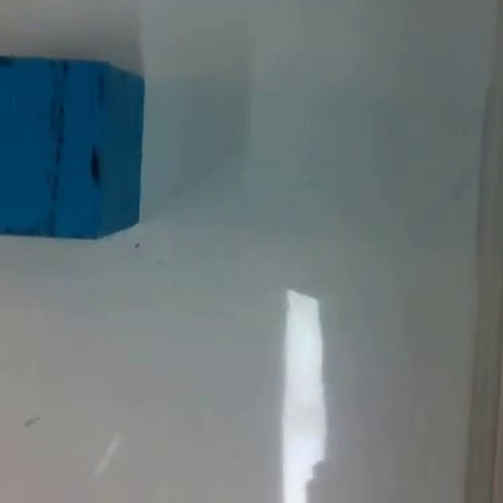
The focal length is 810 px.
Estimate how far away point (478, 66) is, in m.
0.272
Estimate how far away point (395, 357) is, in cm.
27.5
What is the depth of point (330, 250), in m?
0.276
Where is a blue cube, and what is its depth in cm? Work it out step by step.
Location: (34, 144)
Endpoints: (31, 235), (40, 58)
Span in pixels = sqrt((40 - 31)**2 + (235 - 58)**2) = 177 px
Real span ~ 5.0 cm
Distance from the camera = focal length * real span / span in pixels = 810 * 5.0 / 177 = 22.9 cm
